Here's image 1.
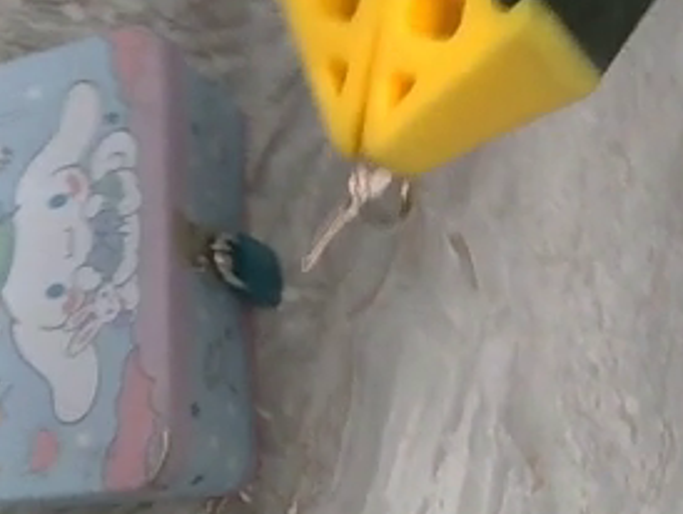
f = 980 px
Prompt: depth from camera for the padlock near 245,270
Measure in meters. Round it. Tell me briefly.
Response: Somewhere near 0.38 m.

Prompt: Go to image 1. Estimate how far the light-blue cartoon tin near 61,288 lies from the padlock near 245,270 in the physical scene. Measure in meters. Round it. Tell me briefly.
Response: roughly 0.07 m

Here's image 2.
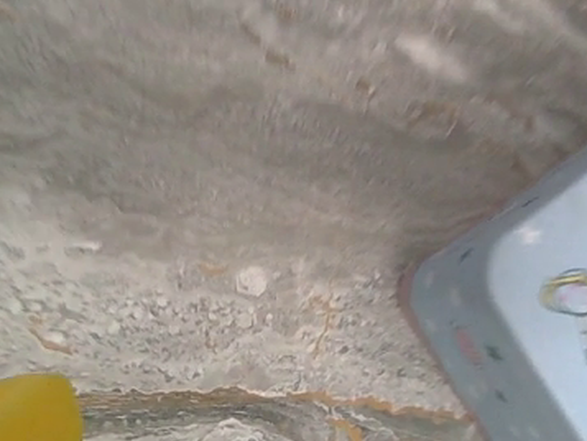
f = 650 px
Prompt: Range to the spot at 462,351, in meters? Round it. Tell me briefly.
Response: It's roughly 0.20 m from the lens.

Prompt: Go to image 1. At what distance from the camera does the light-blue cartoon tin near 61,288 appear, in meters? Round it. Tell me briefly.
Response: Roughly 0.35 m.

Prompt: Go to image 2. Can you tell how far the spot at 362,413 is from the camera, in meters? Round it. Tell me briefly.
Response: 0.23 m or so.

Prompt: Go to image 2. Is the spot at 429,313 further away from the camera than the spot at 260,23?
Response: no

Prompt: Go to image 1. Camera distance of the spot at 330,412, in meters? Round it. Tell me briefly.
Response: Around 0.38 m.

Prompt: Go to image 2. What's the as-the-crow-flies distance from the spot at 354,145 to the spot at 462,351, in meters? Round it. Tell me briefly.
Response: Around 0.09 m, point to point.

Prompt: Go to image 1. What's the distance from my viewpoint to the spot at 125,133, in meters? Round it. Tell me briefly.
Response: Roughly 0.35 m from the viewpoint.

